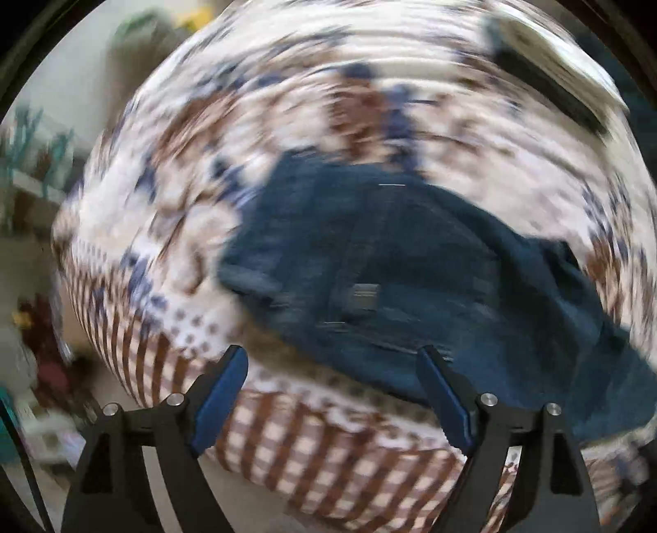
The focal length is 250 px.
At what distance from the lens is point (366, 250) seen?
0.205 metres

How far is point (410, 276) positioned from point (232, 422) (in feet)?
0.700

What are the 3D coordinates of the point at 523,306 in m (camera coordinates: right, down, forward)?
(0.183, 0.026, 0.186)

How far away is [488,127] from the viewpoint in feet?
0.728

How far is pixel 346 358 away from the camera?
19.2cm

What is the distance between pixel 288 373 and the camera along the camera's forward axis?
0.673 ft

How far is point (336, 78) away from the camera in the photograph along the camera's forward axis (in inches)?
9.78

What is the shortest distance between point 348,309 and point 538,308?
0.625 feet

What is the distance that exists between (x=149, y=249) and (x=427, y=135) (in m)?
0.342

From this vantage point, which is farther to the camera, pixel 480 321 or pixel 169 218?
pixel 169 218

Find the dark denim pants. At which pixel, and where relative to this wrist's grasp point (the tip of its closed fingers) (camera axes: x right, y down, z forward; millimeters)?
[393, 270], offset (52, -42, 70)

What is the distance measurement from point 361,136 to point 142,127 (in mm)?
392

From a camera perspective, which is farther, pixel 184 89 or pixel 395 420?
pixel 184 89

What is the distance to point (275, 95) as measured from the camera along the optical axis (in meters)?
0.254

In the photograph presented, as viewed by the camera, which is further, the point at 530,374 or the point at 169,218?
the point at 169,218

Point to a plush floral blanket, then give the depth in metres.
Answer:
(177, 229), 0.238 metres

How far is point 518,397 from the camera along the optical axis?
7.00 inches

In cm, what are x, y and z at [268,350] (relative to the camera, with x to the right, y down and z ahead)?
(-5.5, 6.2, 21.0)

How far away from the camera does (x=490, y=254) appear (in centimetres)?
19.5
